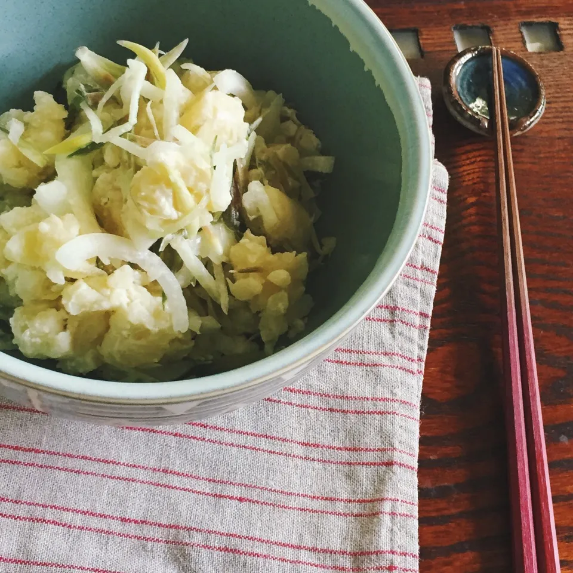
What's the depth to the shredded white onion at <131, 255>? Use a full sentence. The range from the camera to the shredded white onion at <131, 255> is 29.4 centimetres.
